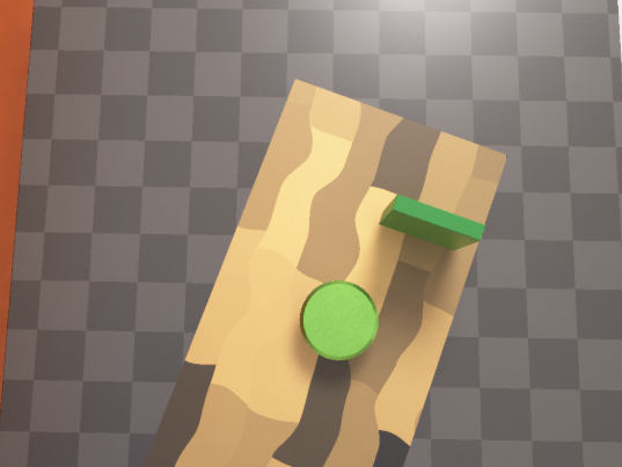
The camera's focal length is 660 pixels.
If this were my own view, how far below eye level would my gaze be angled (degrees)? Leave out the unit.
84
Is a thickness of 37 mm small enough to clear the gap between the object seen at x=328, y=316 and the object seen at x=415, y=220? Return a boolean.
True
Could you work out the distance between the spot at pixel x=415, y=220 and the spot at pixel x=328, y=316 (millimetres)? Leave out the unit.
143
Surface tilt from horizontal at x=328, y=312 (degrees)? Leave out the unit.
0
